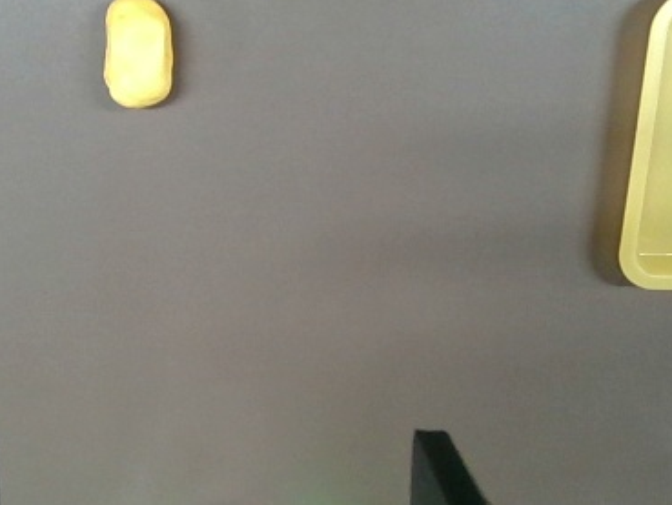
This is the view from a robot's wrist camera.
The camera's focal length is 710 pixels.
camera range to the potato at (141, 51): 55.2 cm
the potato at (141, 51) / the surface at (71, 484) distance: 44.2 cm
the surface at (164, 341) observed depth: 67.1 cm
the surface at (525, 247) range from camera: 67.4 cm
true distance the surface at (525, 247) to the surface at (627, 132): 13.3 cm
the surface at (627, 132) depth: 65.2 cm
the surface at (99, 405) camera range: 68.4 cm
